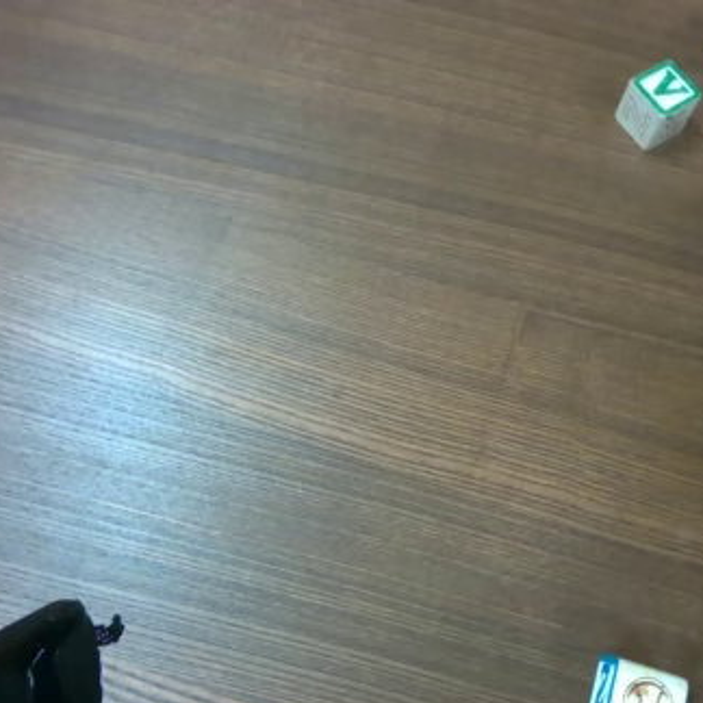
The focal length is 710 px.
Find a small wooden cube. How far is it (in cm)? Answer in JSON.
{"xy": [660, 100], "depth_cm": 38.3}
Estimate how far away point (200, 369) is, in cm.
34.7
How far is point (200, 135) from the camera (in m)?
0.390
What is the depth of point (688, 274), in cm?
38.2
